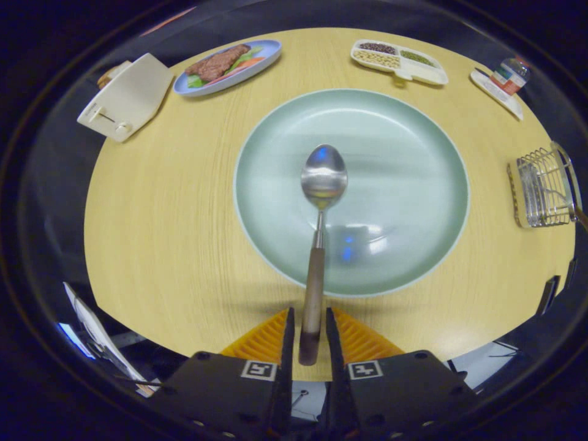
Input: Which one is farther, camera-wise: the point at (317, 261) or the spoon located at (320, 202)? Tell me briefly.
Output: The spoon located at (320, 202) is farther.
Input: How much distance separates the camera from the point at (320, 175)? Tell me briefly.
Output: 156 millimeters, roughly.
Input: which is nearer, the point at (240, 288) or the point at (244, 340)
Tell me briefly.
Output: The point at (244, 340) is closer to the camera.
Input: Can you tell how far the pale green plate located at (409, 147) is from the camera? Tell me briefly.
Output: The depth is 152 millimeters.
